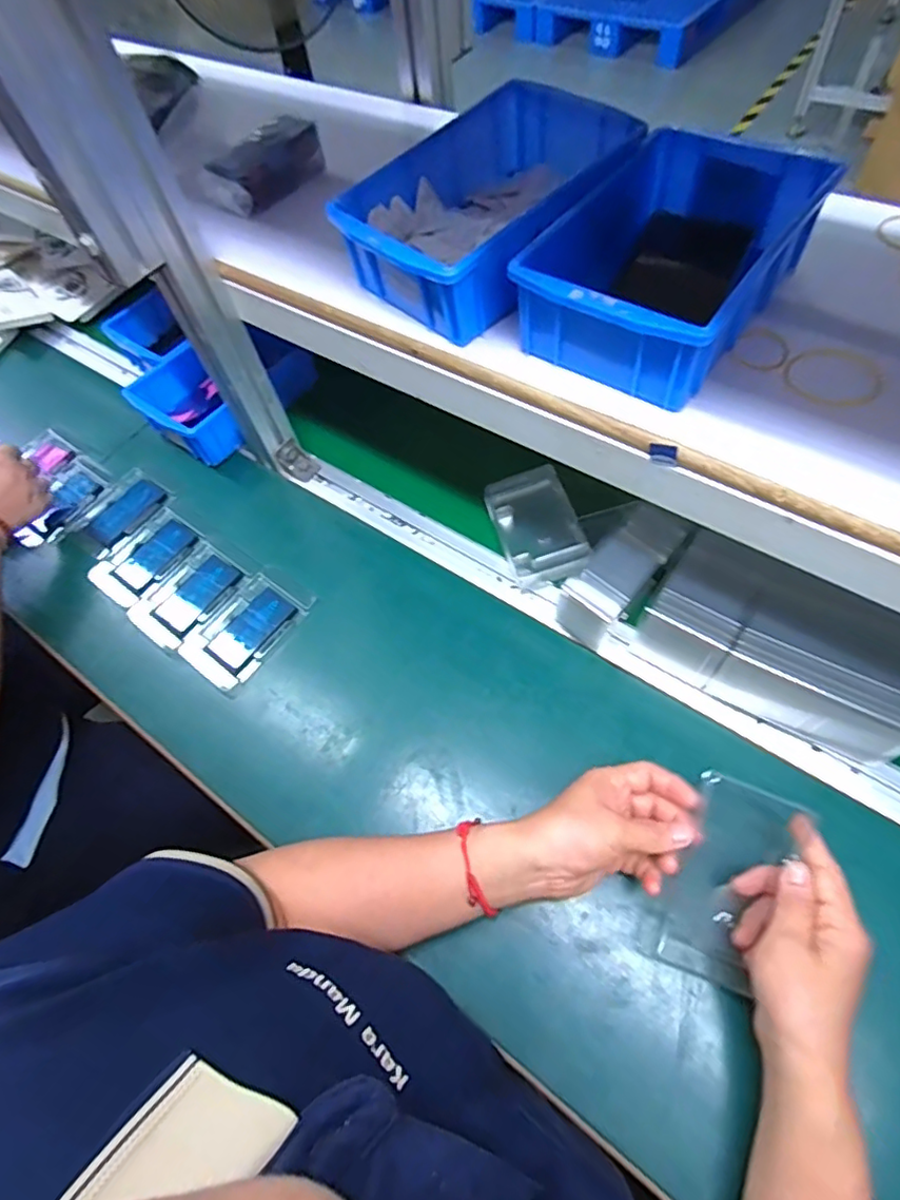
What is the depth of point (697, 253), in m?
0.366
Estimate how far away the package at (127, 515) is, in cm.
69.0
